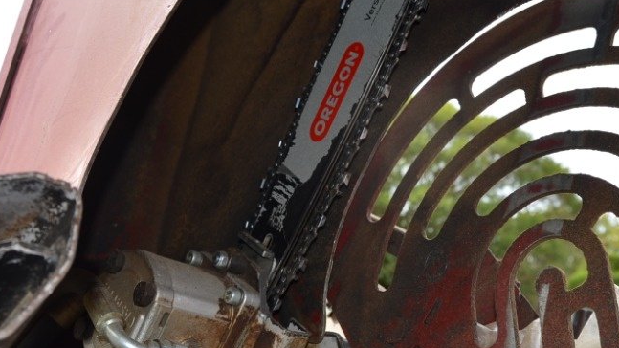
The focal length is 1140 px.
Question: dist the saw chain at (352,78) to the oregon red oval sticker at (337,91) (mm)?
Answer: 19 mm

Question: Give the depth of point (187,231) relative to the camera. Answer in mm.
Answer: 1111 mm

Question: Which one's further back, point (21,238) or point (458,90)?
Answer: point (458,90)

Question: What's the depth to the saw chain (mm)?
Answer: 1036 mm

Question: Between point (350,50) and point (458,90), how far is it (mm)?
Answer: 119 mm

